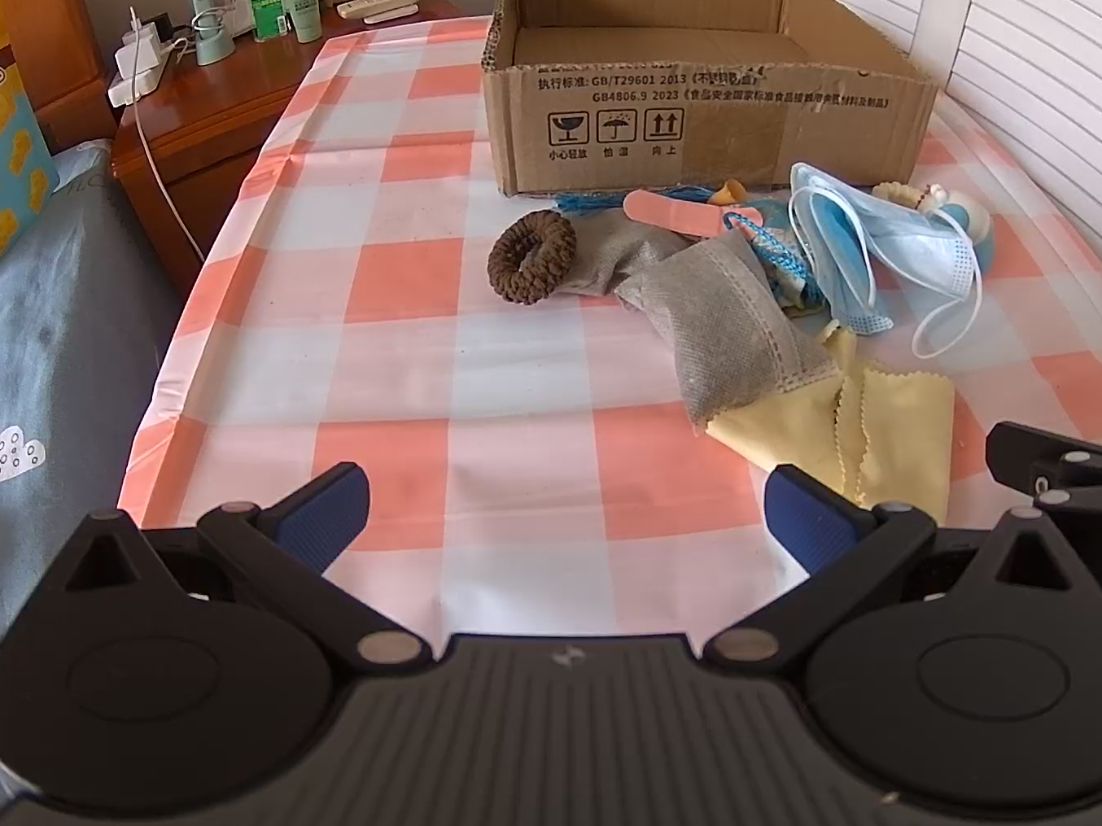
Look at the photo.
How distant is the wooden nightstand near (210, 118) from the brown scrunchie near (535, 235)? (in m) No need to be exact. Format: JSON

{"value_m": 0.50}

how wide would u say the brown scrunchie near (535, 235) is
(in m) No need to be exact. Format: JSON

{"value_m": 0.04}

